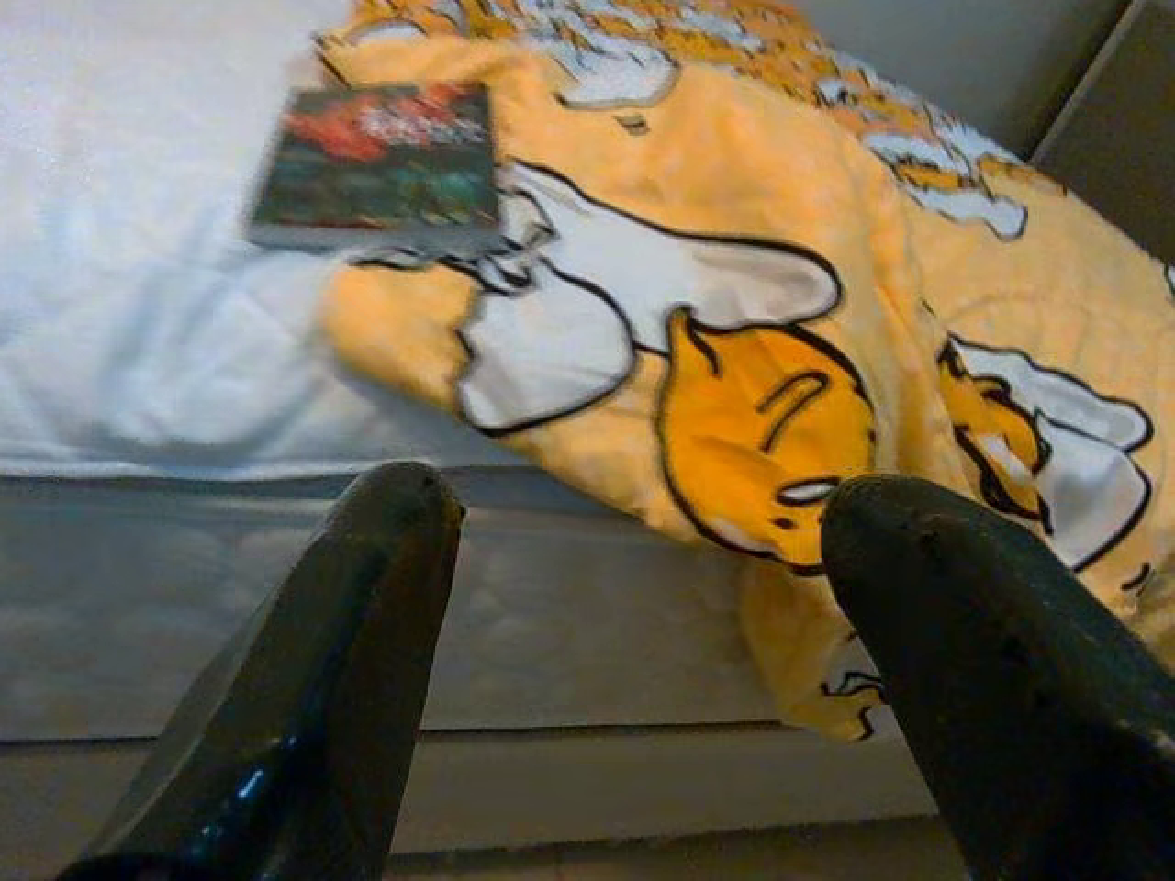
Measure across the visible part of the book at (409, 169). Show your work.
Actual span ≈ 13.2 cm
Edges: (267, 169), (494, 169)
Span in the image = 494 − 267 = 227 px
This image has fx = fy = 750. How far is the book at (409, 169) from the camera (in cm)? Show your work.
Depth = focal length × actual span / span in the image = 750 × 13.2 / 227 = 43.6 cm
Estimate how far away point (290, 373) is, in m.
0.358
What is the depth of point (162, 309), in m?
0.355
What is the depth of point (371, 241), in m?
0.395
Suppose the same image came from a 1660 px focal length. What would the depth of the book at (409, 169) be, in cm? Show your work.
Depth = focal length × actual span / span in the image = 1660 × 13.2 / 227 = 96.5 cm
